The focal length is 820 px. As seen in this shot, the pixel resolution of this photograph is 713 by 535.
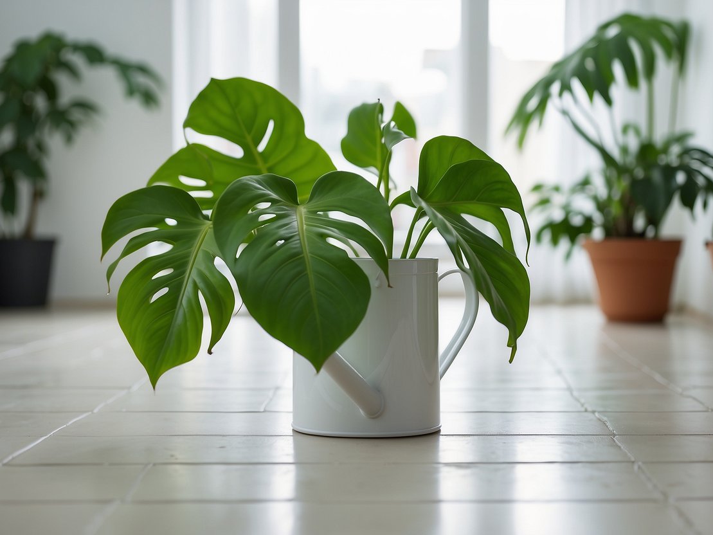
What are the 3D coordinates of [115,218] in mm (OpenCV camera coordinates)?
(-332, -68, 1137)

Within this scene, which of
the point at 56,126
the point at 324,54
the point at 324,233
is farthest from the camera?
the point at 324,54

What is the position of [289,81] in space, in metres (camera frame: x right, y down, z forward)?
(-0.33, -0.91, 4.02)

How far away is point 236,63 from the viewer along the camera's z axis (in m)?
3.94

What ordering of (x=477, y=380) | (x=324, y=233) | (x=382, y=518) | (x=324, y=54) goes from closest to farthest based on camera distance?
(x=382, y=518)
(x=324, y=233)
(x=477, y=380)
(x=324, y=54)

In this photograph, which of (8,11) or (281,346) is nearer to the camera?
(281,346)

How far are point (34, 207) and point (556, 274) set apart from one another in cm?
246

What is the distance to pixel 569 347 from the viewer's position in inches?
95.4

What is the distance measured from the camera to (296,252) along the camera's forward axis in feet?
3.43

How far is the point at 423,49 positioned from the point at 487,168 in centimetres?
322

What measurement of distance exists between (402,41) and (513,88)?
2.08ft

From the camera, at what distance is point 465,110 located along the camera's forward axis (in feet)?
13.5

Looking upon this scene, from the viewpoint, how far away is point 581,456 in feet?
3.84

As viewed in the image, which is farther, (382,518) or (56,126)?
(56,126)

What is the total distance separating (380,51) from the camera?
4.29 metres

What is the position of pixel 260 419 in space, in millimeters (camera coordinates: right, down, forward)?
(-167, 264, 1429)

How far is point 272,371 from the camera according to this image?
199 cm

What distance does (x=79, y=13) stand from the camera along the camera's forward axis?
3.95 meters

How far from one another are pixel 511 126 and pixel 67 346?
181 centimetres

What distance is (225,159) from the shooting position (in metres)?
1.34

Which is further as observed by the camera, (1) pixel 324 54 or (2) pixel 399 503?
(1) pixel 324 54

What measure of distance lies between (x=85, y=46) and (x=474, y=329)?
2.06 m

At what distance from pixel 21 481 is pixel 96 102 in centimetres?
321
